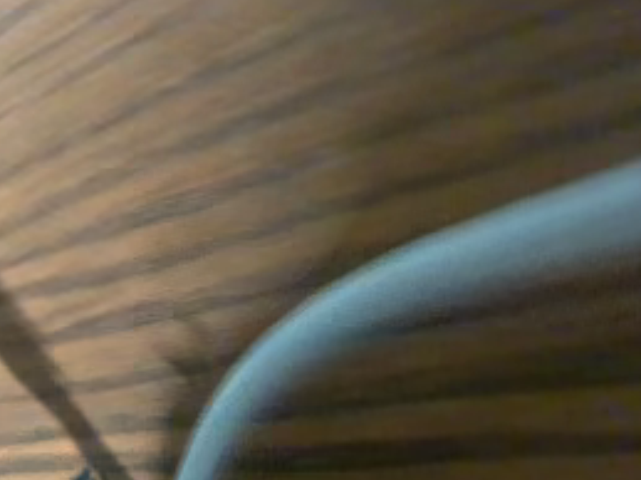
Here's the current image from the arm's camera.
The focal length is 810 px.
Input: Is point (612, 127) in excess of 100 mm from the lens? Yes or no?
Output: No
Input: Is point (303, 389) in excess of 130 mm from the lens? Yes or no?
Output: No
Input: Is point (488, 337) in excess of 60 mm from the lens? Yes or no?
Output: Yes
